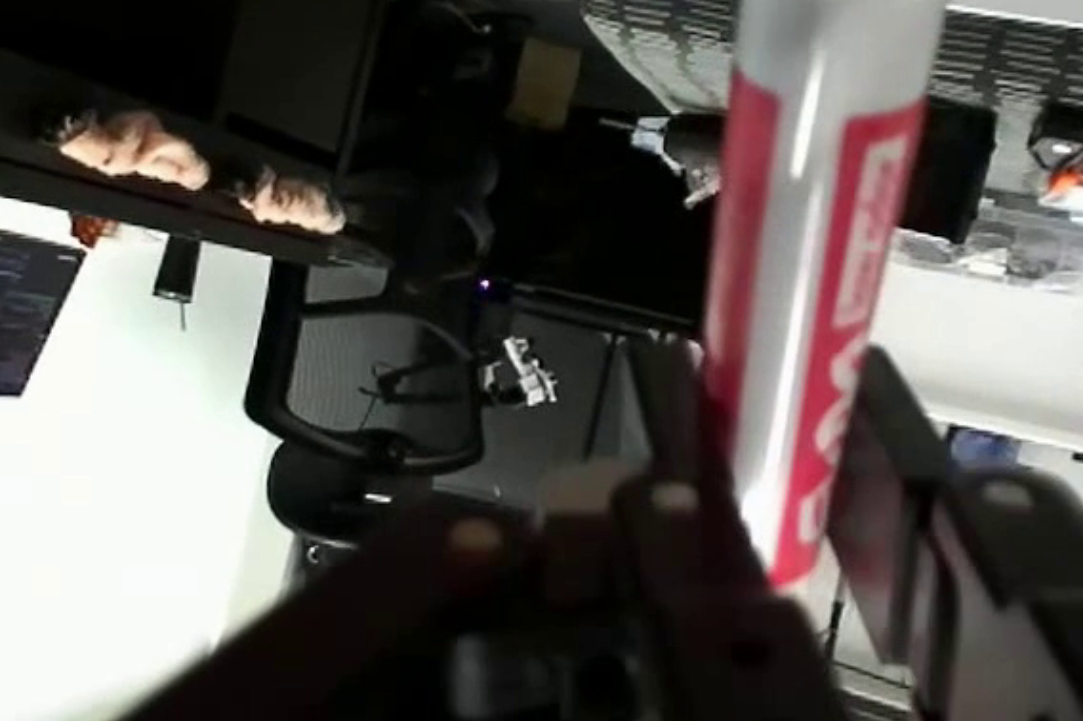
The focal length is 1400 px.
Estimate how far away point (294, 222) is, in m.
1.68
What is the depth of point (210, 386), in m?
4.19
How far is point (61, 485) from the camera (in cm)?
371.9
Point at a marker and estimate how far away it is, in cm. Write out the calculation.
Position in the image: (820, 218)
Edge pixels: (721, 192), (895, 231)
Span in the image = sqrt((895 - 721)^2 + (231 - 192)^2) = 178 px
True span ≈ 1.6 cm
Distance from the camera = focal length * true span / span in the image = 1400 * 1.6 / 178 = 12.6 cm
